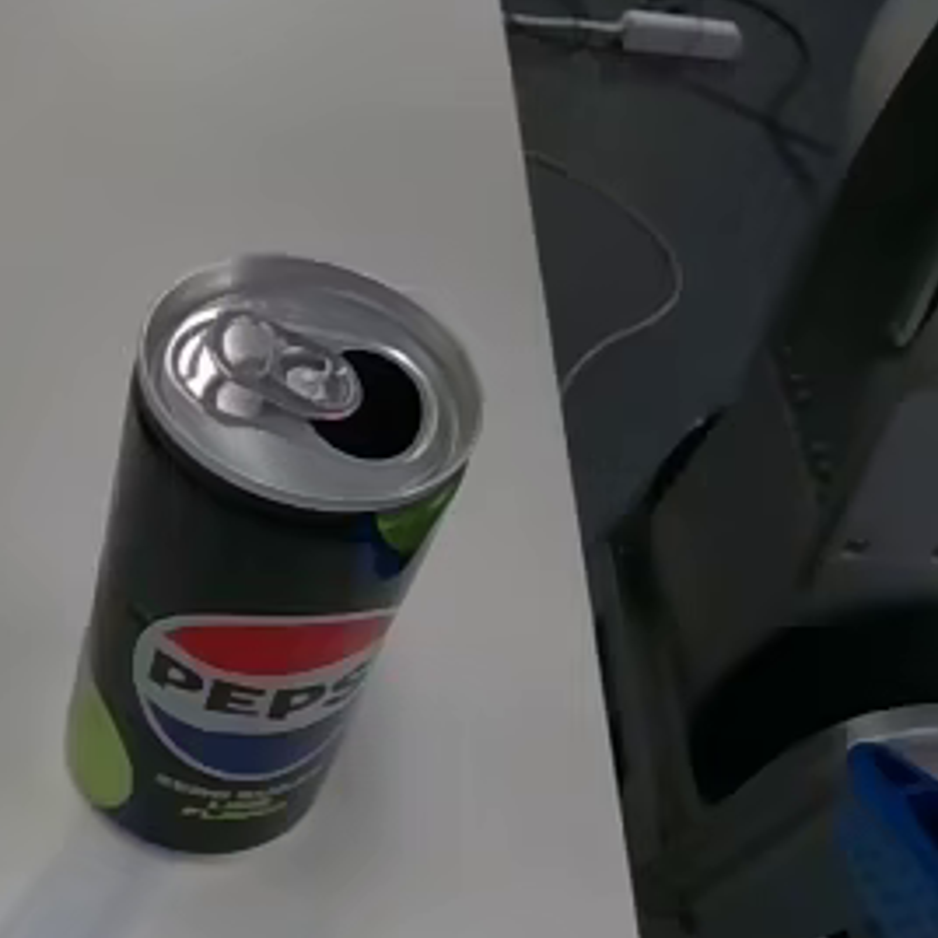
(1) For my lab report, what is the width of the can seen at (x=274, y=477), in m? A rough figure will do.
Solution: 0.05 m
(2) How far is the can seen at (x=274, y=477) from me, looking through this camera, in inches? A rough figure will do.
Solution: 7 in
